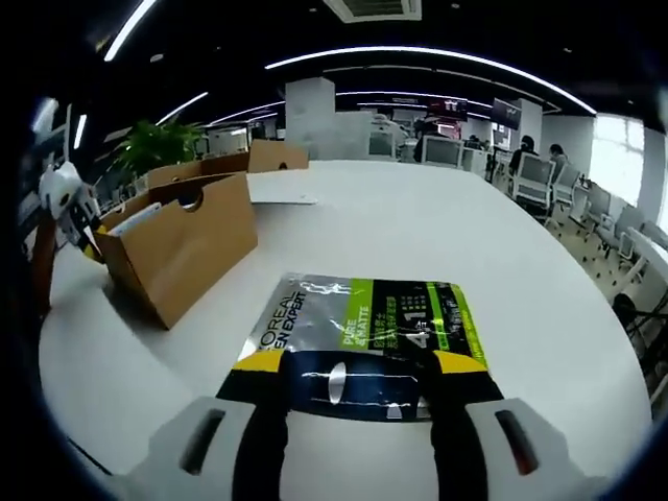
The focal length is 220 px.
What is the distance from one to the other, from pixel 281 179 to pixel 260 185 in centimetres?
7.0

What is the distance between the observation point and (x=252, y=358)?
8.7 centimetres

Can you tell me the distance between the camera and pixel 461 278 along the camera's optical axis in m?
0.194

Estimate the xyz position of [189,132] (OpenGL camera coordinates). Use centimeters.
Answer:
(-59.1, 45.3, -55.3)

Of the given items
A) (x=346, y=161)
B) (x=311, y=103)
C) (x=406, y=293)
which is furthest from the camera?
(x=311, y=103)

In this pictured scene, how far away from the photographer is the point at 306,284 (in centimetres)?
19.0

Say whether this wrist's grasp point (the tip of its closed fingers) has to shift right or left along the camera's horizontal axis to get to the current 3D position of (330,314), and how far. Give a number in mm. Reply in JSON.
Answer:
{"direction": "left", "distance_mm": 26}

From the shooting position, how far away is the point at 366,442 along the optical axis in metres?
0.082

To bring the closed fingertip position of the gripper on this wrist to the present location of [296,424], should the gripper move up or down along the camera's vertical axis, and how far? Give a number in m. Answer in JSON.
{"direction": "down", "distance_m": 0.035}

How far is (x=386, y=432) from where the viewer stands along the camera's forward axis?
0.282ft

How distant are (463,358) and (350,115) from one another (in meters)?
1.124

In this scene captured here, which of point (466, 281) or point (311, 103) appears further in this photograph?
point (311, 103)

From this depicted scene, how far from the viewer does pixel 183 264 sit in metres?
0.155

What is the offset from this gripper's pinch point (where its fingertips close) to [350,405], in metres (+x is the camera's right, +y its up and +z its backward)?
(-0.011, -0.026, 0.029)

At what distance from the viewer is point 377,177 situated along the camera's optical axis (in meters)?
0.568

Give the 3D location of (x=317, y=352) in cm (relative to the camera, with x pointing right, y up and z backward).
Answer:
(-2.0, -6.2, -13.0)

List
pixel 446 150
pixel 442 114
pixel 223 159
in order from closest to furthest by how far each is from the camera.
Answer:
pixel 223 159
pixel 446 150
pixel 442 114

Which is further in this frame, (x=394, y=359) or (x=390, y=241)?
(x=390, y=241)

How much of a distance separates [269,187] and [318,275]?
0.412 metres

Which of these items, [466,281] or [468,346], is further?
[466,281]

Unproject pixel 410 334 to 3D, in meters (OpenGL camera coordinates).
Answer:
(0.041, -0.054, -0.139)

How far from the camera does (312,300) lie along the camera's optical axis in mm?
172

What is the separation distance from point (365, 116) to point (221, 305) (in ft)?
3.433

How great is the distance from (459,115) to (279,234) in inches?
131.43

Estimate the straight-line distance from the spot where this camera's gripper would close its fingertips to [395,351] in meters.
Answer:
0.018

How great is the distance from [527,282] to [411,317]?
150 mm

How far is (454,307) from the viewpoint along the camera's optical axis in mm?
159
